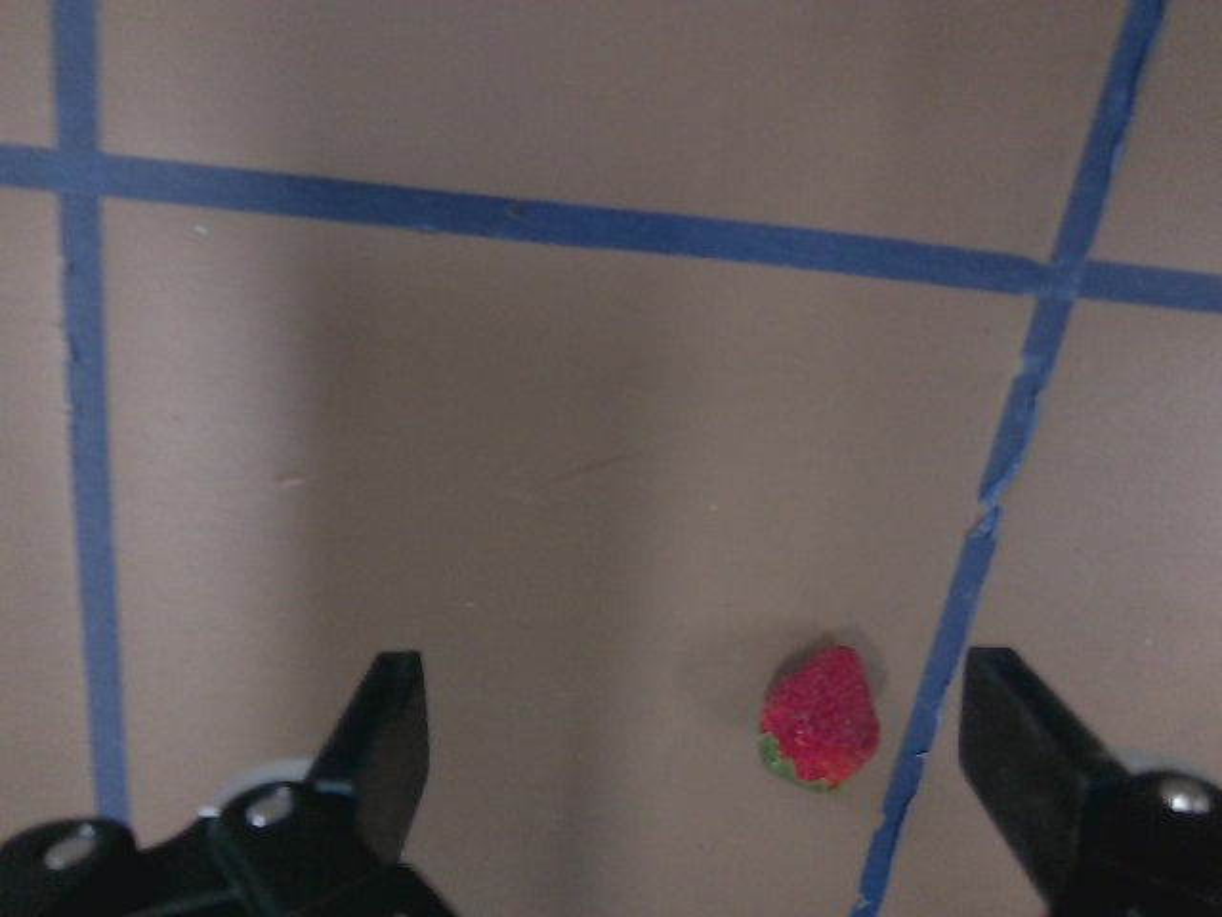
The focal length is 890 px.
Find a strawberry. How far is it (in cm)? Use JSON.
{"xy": [821, 717], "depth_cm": 23.9}
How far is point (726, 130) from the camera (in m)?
0.206
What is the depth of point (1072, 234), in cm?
22.1
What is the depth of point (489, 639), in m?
0.249
